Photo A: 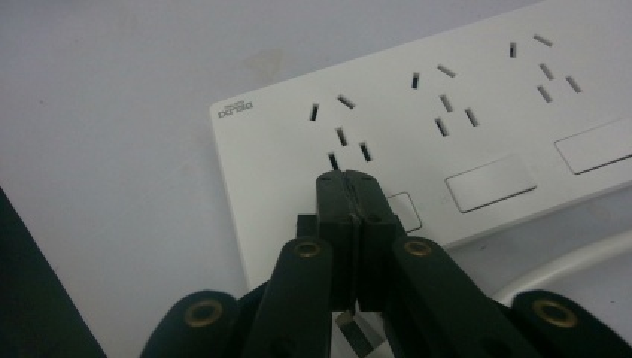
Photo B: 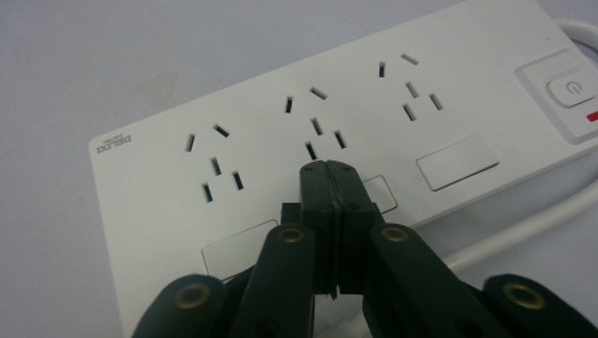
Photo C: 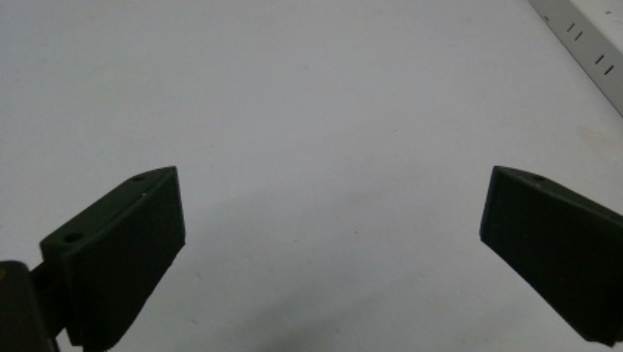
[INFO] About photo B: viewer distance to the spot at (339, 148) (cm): 12.4
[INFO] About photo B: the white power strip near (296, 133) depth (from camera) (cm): 12.7
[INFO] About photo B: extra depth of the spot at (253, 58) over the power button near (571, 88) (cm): 4.6
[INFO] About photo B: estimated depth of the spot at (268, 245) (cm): 6.8
